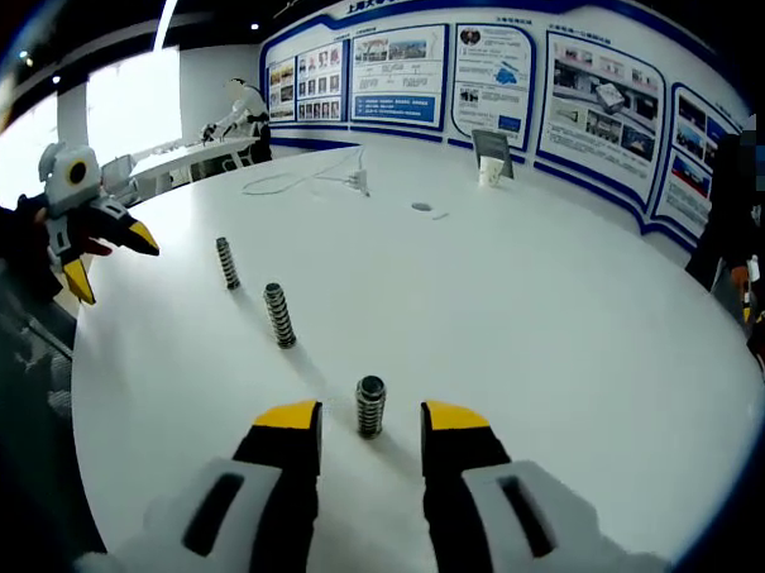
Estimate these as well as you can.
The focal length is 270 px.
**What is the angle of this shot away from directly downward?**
53°

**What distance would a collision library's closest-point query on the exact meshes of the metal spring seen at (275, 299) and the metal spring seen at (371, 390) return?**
8.9 cm

